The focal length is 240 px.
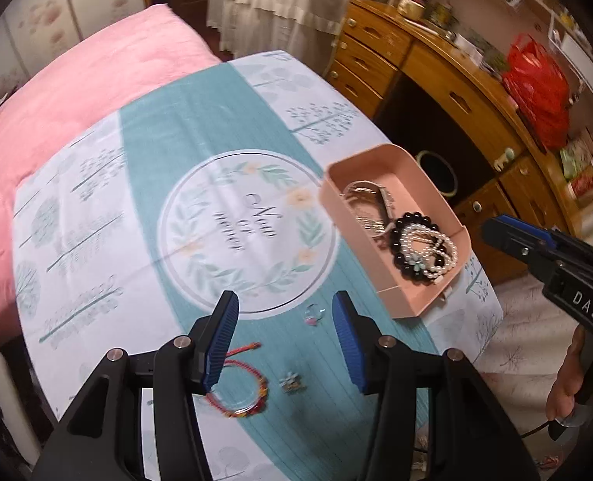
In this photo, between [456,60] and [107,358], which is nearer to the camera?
[107,358]

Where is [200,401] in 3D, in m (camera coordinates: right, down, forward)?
(-0.095, 0.166, 0.188)

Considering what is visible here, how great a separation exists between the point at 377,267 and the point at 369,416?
0.17 metres

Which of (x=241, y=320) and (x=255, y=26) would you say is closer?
(x=241, y=320)

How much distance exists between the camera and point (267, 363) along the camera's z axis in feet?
0.70

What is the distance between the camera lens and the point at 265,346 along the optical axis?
8.61 inches

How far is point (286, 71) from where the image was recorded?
0.37 meters

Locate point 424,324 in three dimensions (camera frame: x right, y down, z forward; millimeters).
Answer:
(154, 102, 245)

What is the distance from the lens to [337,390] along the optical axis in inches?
8.32

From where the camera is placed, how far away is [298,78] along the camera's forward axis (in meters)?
0.36

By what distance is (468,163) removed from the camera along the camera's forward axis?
2.846ft

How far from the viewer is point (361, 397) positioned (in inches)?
8.28

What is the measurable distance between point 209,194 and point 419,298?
0.28 metres

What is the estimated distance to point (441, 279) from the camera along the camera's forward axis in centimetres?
23.7

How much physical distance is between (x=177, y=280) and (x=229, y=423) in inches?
6.38

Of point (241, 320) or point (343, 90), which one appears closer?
point (241, 320)

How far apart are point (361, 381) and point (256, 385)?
0.18m
